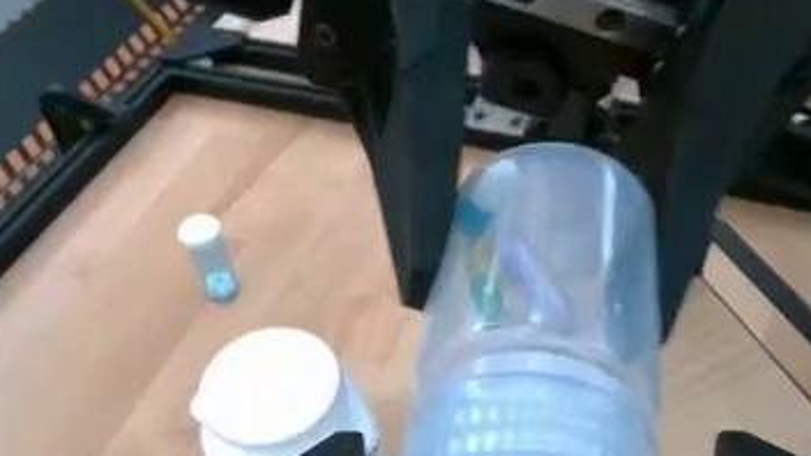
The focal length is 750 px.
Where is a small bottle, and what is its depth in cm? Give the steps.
Position in the image: (199, 231)
Edges: (191, 215), (233, 297)
Size in the image = sqrt((233 - 191)^2 + (297 - 215)^2) = 92 px
Physical size: about 6.5 cm
Distance from the camera = focal length * physical size / size in the image = 750 * 6.5 / 92 = 53.0 cm
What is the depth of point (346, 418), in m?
0.214
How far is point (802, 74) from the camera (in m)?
0.148
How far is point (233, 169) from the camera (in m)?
0.617
